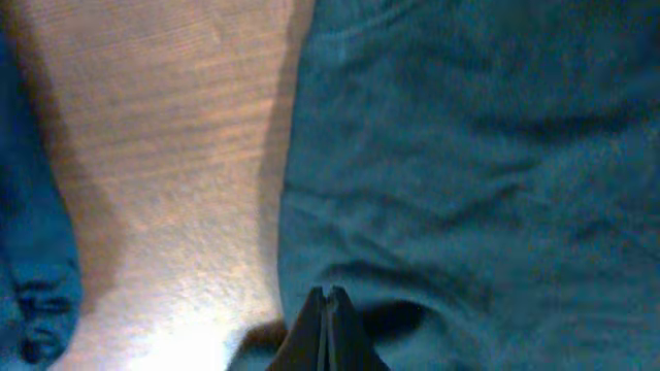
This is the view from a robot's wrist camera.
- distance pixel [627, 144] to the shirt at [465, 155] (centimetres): 7.5
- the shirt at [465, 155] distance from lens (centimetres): 15.4
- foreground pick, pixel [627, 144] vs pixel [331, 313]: pixel [331, 313]
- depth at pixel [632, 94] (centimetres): 14.8
